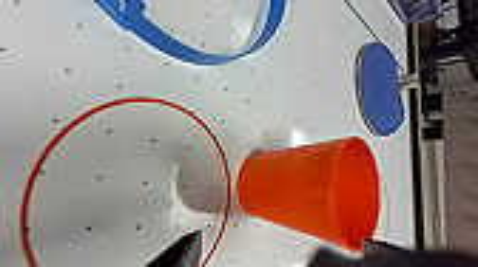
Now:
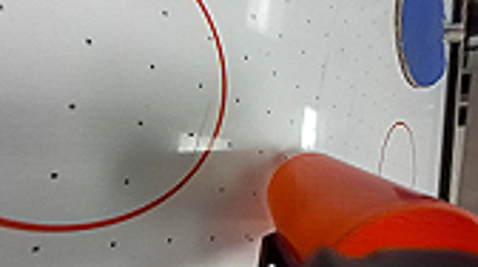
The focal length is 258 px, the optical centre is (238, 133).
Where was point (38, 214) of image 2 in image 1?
out of view
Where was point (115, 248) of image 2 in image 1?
out of view
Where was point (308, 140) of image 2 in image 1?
hidden
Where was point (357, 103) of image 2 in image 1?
hidden
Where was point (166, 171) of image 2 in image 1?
hidden
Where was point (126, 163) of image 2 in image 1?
hidden
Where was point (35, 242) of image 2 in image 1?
out of view
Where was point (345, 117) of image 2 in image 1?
hidden
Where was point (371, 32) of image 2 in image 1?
[336, 105]
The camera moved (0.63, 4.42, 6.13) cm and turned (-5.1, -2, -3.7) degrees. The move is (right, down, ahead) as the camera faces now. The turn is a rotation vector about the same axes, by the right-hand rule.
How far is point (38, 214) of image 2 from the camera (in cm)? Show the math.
Match in image 1: out of view, so can't triangulate
Depth by eye ≈ 8.9 cm
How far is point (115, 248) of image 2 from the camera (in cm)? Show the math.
Match in image 1: out of view, so can't triangulate
Depth by eye ≈ 10.6 cm
